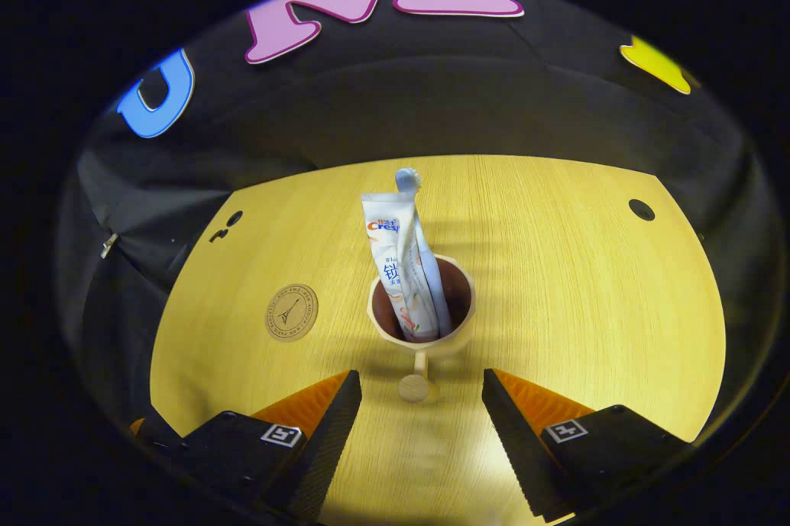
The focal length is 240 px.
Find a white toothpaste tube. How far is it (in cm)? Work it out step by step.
Position in the image: (396, 262)
Edges: (378, 271), (421, 263)
Size in the image = √((421 - 378)² + (271 - 263)²) = 44 px
Physical size ≈ 3.0 cm
Depth = focal length · physical size / size in the image = 240 · 3.0 / 44 = 16.4 cm
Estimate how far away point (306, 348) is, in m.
0.265
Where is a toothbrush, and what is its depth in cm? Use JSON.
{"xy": [427, 269], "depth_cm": 17.4}
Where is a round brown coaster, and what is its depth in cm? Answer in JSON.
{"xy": [291, 312], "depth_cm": 29.8}
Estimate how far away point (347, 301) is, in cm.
29.2
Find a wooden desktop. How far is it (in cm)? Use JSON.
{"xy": [576, 292], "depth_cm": 23.6}
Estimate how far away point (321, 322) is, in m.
0.282
